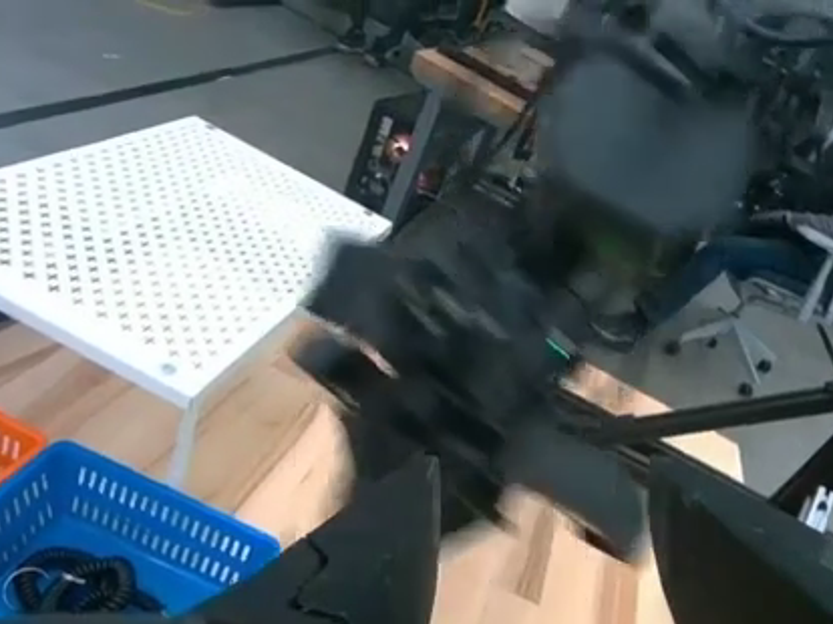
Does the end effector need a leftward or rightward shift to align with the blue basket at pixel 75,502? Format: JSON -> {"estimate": "left"}
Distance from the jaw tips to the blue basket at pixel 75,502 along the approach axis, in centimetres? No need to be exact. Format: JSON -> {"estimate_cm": 26}
